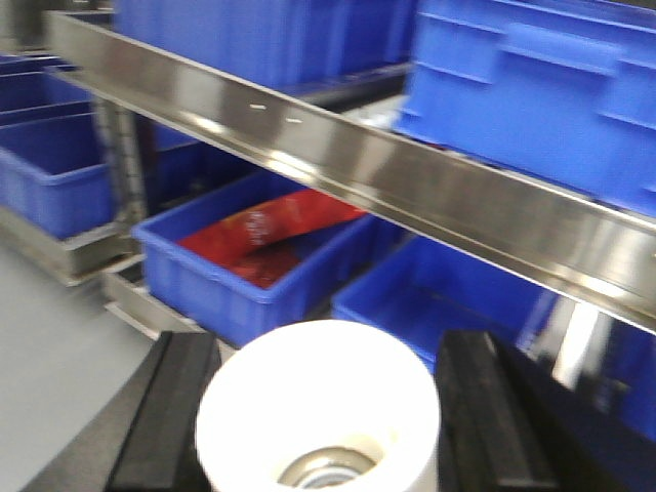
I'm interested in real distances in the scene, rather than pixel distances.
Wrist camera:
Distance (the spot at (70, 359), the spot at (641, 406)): 1.316 m
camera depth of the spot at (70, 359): 1.361 m
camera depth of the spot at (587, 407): 0.096 m
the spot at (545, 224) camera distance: 0.506 m
